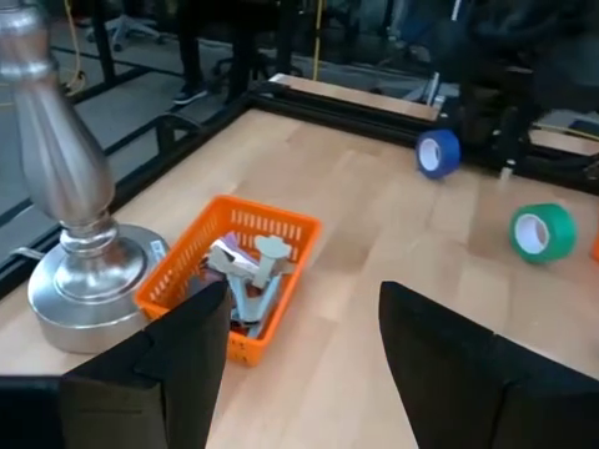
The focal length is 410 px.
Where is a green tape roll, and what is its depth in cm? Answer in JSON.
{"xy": [543, 225], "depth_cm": 41.2}
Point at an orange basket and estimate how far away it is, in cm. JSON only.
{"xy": [235, 216], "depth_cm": 41.8}
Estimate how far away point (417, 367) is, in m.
0.083
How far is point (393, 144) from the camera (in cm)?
63.1
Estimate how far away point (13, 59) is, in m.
0.231
